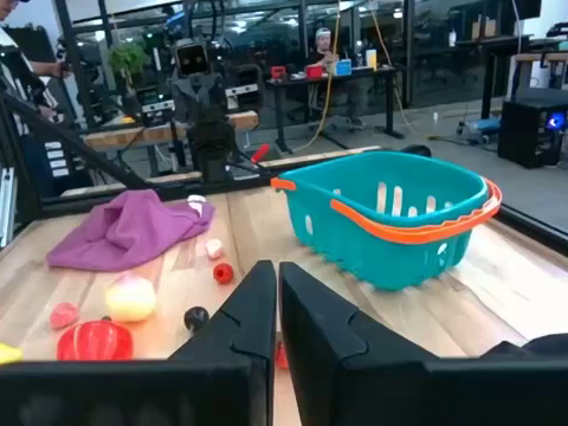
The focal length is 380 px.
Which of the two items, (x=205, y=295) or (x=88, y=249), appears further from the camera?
(x=88, y=249)

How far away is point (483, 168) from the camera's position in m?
3.468

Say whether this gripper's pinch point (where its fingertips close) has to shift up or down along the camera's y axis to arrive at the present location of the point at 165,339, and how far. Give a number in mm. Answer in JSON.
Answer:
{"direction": "down", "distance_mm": 103}

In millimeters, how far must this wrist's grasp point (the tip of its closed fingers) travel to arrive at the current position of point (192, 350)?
53

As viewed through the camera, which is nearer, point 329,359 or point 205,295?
point 329,359

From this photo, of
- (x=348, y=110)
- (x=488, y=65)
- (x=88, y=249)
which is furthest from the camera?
(x=348, y=110)

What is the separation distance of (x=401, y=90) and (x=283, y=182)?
5.046 meters

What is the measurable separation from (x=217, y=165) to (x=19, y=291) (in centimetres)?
40.3

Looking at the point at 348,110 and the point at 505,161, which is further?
the point at 348,110

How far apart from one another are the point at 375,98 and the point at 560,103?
2277 millimetres

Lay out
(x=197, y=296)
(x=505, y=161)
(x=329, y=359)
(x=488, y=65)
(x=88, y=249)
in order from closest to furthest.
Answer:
(x=329, y=359)
(x=197, y=296)
(x=88, y=249)
(x=505, y=161)
(x=488, y=65)

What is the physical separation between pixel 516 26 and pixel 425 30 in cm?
96.4

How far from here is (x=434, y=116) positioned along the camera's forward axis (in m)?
5.258

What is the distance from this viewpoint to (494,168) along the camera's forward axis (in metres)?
3.441

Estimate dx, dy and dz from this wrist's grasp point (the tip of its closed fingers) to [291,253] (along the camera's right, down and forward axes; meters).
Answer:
(0.008, 0.035, 0.391)

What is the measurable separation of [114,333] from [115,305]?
0.066m

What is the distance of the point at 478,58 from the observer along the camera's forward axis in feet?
16.506

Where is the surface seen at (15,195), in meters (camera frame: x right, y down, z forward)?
(-0.489, -0.031, 0.655)

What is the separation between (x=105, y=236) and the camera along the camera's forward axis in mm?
565

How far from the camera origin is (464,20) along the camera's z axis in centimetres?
441.4

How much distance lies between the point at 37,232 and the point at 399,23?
187.54 inches

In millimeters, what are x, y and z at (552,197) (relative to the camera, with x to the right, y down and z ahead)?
(1830, -110, 2789)

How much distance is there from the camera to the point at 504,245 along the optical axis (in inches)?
18.93

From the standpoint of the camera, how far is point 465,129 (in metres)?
4.330

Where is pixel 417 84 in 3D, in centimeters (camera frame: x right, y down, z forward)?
(167.7, -163.2, 502.3)

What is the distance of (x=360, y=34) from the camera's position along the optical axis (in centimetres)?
443.1

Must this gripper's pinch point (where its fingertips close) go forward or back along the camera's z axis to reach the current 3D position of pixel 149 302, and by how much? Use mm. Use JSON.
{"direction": "forward", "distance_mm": 271}
